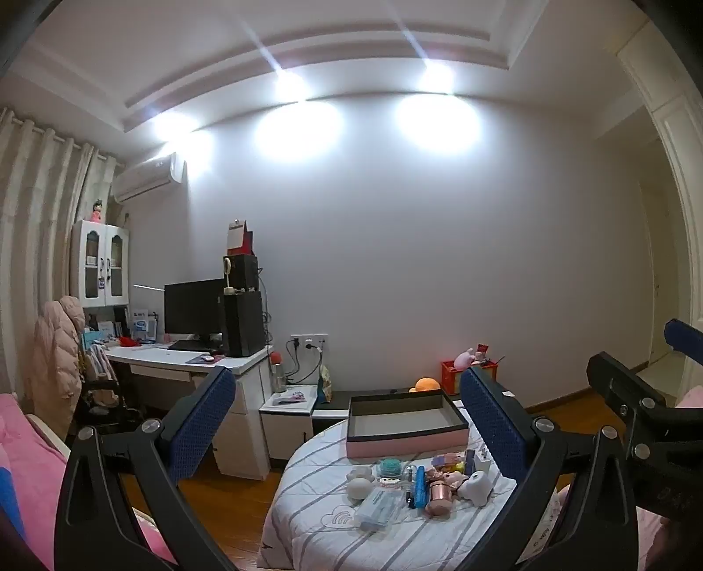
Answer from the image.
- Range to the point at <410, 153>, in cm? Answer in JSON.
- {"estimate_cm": 166.7}
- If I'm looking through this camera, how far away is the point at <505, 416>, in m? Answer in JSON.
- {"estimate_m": 0.076}
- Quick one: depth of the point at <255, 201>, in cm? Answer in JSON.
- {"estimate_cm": 175.1}
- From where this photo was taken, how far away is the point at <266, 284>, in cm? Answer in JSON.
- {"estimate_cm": 174.1}
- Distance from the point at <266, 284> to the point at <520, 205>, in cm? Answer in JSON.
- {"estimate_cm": 189.5}
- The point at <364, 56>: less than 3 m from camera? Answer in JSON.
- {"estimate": true}
